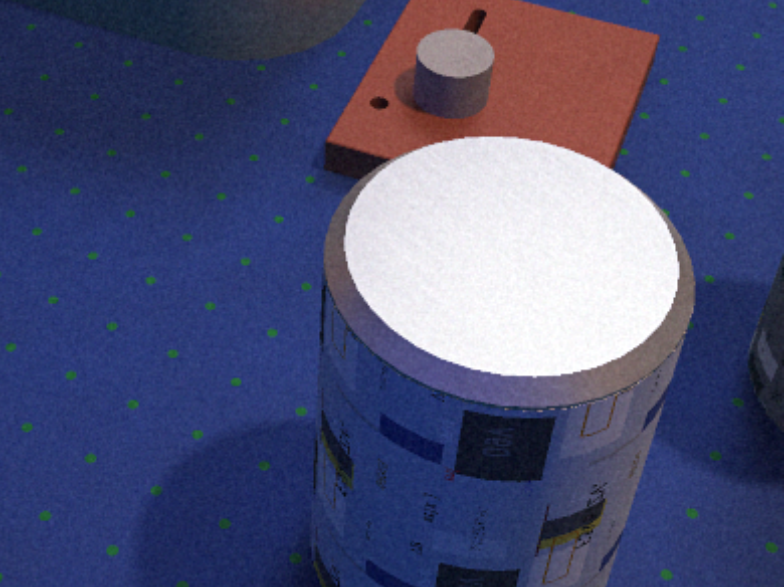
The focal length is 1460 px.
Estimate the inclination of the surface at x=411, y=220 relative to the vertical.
90°
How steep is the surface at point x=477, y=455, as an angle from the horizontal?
90°
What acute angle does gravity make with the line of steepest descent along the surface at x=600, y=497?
0°
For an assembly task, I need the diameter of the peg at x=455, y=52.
25 millimeters
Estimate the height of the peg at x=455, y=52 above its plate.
17 millimeters
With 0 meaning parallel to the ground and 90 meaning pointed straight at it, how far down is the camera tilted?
48°
